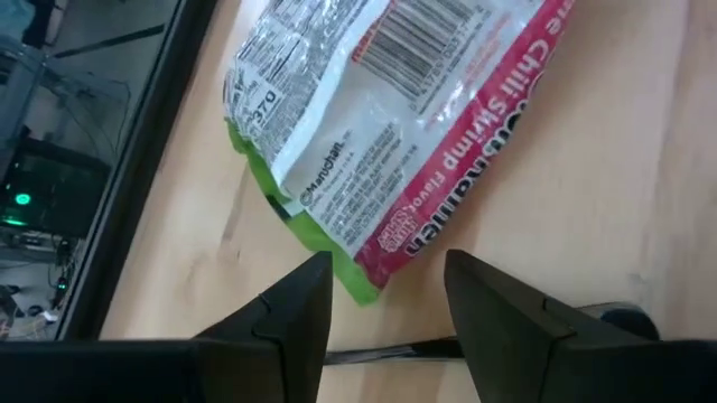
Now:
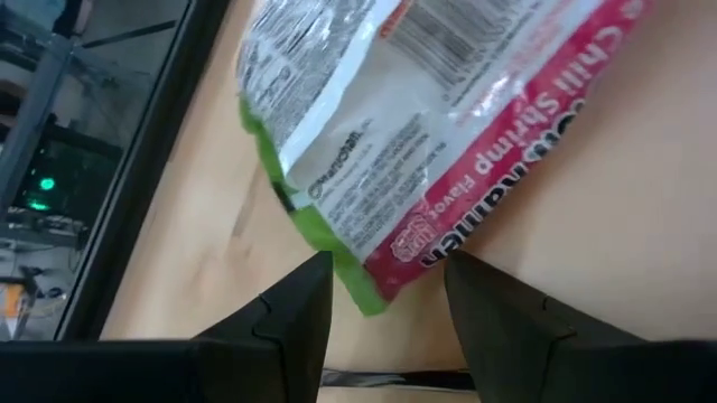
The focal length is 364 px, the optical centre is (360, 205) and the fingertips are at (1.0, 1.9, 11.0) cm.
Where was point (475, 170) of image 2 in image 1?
[444, 167]
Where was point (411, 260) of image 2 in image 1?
[396, 250]
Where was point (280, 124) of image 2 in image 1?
[270, 141]
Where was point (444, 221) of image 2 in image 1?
[422, 213]
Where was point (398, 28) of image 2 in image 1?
[366, 52]
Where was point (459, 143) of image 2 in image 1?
[428, 145]
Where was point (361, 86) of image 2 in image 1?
[339, 103]
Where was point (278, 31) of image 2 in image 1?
[261, 59]
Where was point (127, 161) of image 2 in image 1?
[119, 173]
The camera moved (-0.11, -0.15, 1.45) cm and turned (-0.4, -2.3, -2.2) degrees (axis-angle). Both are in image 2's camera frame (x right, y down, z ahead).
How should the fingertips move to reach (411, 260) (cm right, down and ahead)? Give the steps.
In image 1: (396, 250)
Lens distortion: small
With the camera's turn undone = (396, 250) rotated by (0.4, 2.3, 2.2) degrees = (409, 249)
Shift in y = 249 − 260 = -11 px
Pixels from centre = 249 − 205 = 44 px
Depth = (focal length × move down − pixels from centre × move ahead) / shift = (364 × (-0.15) − 44 × 1.45) / (-11) = (-54.6 − 63.8) / (-11) = -118.4 / (-11) = 10.8 cm
Right of the camera = (x − centre x) × depth / focal length = (411 − 360) × 10.8 / 364 = 1.5 cm
Down from the camera = (y − centre y) × depth / focal length = (260 − 205) × 10.8 / 364 = 1.6 cm
Offset = (right, down, depth) − fingertips = (1.5, 1.6, 10.8) − (1.0, 1.9, 11.0) = (0.5, -0.3, -0.2) cm
Between the fingers? yes
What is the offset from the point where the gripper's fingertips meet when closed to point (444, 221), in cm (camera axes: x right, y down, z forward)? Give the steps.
In image 1: (422, 213)
Lens distortion: small
With the camera's turn undone = (422, 213) rotated by (0.4, 2.3, 2.2) degrees = (437, 213)
Shift in y = 213 − 221 = -8 px, too small to triangulate
Estimated depth ≈ 9.8 cm
Right of the camera = (x − centre x) × depth / focal length = (444 − 360) × 9.8 / 364 = 2.3 cm
Down from the camera = (y − centre y) × depth / focal length = (221 − 205) × 9.8 / 364 = 0.4 cm
Offset = (right, down, depth) − fingertips = (2.3, 0.4, 9.8) − (1.0, 1.9, 11.0) = (1.3, -1.5, -1.2) cm
Between the fingers? maybe
